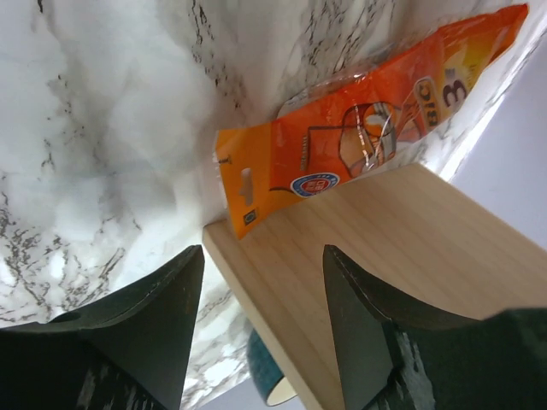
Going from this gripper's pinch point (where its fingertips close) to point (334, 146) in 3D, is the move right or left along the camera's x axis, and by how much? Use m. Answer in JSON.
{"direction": "right", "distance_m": 0.033}

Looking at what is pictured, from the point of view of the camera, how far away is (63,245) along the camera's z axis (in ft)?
0.472

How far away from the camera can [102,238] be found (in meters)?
0.153

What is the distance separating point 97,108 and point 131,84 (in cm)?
1.4

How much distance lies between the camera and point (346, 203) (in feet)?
0.705

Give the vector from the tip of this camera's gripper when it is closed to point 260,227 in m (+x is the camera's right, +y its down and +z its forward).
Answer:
(-0.003, -0.008, 0.039)

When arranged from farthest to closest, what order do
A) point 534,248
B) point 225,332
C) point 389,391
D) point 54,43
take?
point 225,332
point 534,248
point 54,43
point 389,391

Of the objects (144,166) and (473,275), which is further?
(473,275)

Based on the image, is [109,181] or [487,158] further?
[487,158]

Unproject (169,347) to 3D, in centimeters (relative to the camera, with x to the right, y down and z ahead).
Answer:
(-3.2, 4.2, 9.9)

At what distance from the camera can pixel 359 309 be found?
8.2 centimetres

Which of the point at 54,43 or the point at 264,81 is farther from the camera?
the point at 264,81

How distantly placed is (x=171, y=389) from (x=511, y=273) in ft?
0.623

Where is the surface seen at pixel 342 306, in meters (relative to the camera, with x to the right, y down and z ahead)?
(0.021, 0.031, 0.104)

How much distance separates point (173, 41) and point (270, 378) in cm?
23.6

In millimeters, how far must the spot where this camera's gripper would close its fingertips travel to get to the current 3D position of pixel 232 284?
34

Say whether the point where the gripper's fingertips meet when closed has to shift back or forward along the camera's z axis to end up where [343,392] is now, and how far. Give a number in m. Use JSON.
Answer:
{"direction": "back", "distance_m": 0.043}

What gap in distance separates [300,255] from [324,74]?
92mm

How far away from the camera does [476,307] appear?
169 millimetres

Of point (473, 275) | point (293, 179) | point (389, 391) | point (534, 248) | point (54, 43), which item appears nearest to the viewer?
point (389, 391)

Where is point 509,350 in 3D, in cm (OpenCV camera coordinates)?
(2.5, 1.5, 3.5)

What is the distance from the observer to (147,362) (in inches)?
3.28

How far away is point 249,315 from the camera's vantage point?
162 mm

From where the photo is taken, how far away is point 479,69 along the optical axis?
187mm

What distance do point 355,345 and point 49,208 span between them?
122 mm

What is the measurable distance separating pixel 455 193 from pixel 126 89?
23.1 centimetres

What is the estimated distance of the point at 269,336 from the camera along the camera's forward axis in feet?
0.485
